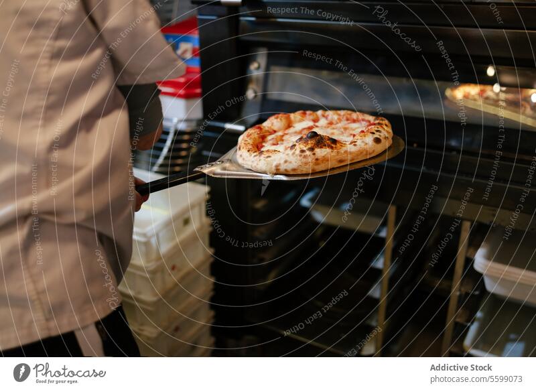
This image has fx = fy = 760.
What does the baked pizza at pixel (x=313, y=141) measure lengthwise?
Estimated 0.30 meters.
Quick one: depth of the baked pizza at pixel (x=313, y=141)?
Estimated at 1.42 meters.
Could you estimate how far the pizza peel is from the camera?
Somewhere near 1.40 meters.
